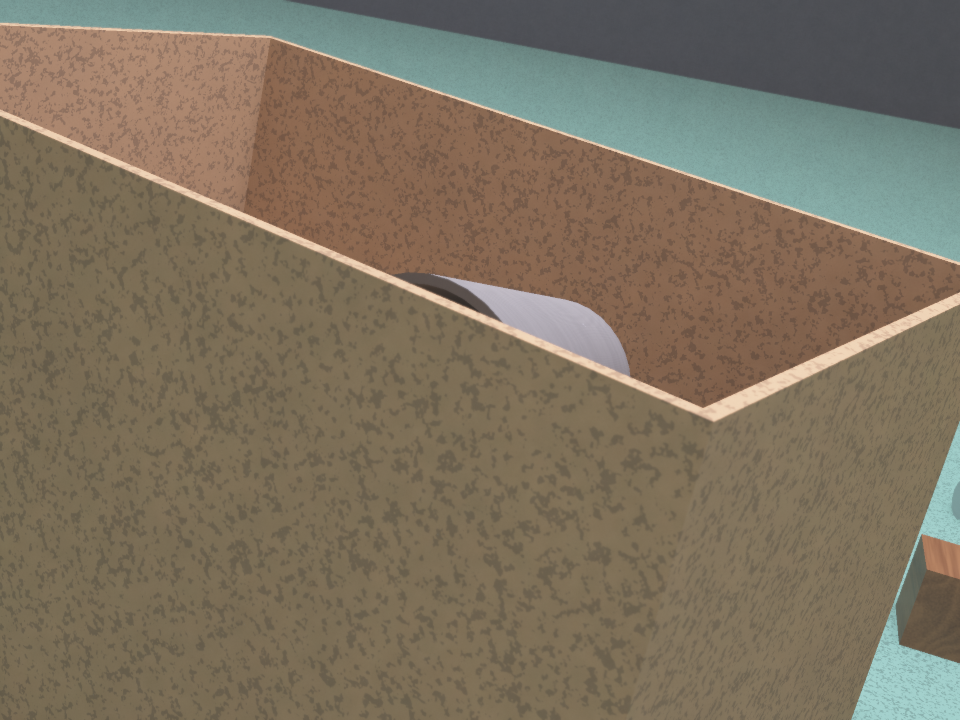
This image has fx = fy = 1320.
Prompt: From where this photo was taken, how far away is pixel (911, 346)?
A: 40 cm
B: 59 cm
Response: A: 40 cm

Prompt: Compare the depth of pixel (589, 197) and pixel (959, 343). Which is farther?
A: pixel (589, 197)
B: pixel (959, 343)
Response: A: pixel (589, 197)

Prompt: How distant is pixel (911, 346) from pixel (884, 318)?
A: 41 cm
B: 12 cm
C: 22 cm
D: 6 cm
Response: B: 12 cm

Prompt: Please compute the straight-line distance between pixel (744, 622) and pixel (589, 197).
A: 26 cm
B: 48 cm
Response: A: 26 cm

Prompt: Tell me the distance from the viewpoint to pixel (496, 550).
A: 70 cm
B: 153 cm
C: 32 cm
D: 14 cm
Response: C: 32 cm

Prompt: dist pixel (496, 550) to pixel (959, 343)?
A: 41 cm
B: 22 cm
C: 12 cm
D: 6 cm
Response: B: 22 cm

